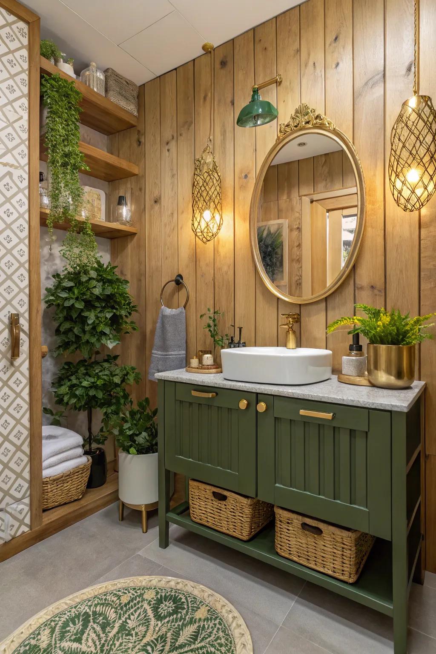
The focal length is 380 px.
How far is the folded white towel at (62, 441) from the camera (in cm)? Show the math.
Edges: (42, 443), (83, 443)
Real size ≈ 22.6 cm
Apparent size = 83 - 42 = 41 px
Depth = focal length * real size / apparent size = 380 * 22.6 / 41 = 209.5 cm
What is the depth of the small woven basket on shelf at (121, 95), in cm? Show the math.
Edges: (106, 69), (137, 116)
Real size ≈ 36.0 cm
Apparent size = sqrt((137 - 106)^2 + (116 - 69)^2) = 56 px
Depth = focal length * real size / apparent size = 380 * 36.0 / 56 = 244.3 cm
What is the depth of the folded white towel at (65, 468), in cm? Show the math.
Edges: (42, 475), (87, 459)
Real size ≈ 25.6 cm
Apparent size = sqrt((87 - 42)^2 + (475 - 459)^2) = 48 px
Depth = focal length * real size / apparent size = 380 * 25.6 / 48 = 202.7 cm
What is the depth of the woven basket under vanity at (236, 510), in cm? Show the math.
Edges: (188, 494), (272, 520)
Real size ≈ 38.6 cm
Apparent size = sqrt((272 - 188)^2 + (520 - 494)^2) = 88 px
Depth = focal length * real size / apparent size = 380 * 38.6 / 88 = 166.7 cm
